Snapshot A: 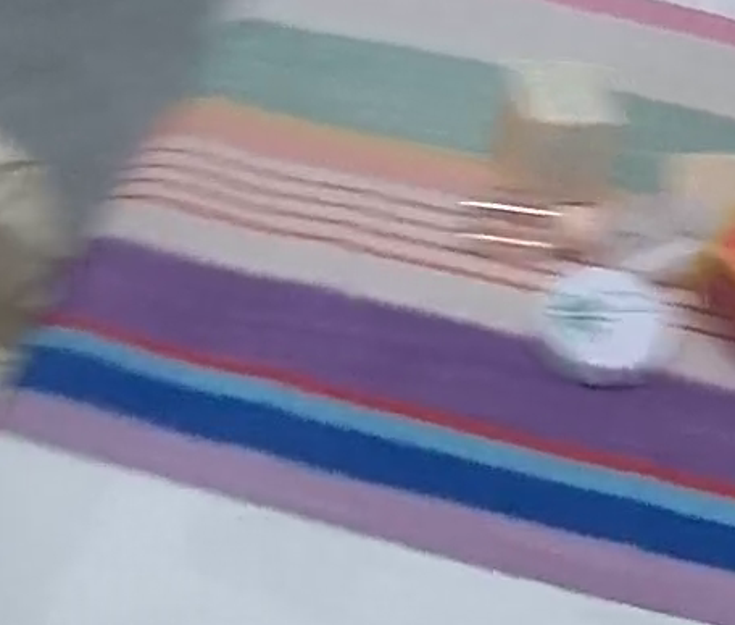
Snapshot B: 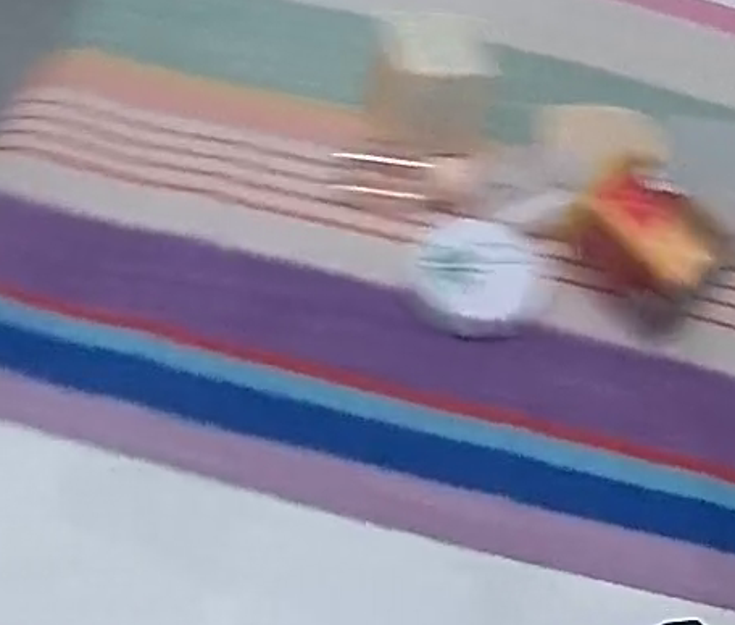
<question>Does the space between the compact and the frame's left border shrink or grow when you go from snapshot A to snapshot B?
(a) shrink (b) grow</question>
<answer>(a) shrink</answer>
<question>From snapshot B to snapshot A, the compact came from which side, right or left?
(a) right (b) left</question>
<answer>(b) left</answer>
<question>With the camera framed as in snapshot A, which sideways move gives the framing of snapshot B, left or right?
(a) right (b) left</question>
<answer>(a) right</answer>
